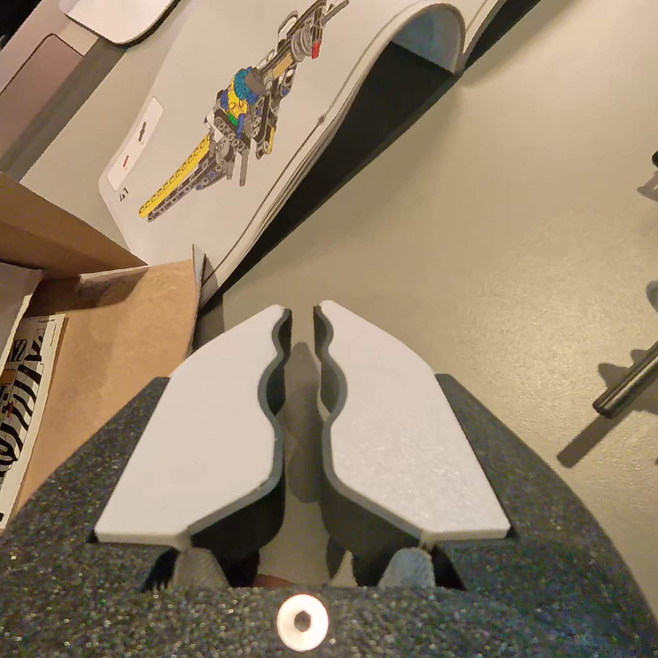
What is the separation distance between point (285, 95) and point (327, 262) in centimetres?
6.9

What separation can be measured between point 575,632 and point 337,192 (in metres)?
0.161

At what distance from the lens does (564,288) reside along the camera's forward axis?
134 mm

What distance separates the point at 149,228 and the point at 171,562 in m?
0.190

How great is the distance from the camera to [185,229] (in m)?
0.198

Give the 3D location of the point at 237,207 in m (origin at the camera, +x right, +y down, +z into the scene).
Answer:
(-0.041, -0.053, 0.180)

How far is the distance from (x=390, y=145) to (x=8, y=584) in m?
0.180

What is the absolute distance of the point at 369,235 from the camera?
0.547 feet

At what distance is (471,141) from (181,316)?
5.44 inches

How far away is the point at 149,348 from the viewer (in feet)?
0.610

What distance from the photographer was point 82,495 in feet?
0.217

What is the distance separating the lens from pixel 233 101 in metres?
0.187

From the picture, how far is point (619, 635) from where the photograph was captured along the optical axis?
0.053 meters

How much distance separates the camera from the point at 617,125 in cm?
14.5

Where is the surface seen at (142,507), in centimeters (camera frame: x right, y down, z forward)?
(-3.0, 2.9, 6.5)

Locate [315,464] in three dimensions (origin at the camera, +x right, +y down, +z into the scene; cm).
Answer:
(-0.6, 4.7, 14.4)

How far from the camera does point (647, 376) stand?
0.287ft

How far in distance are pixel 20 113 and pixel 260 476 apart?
0.398m
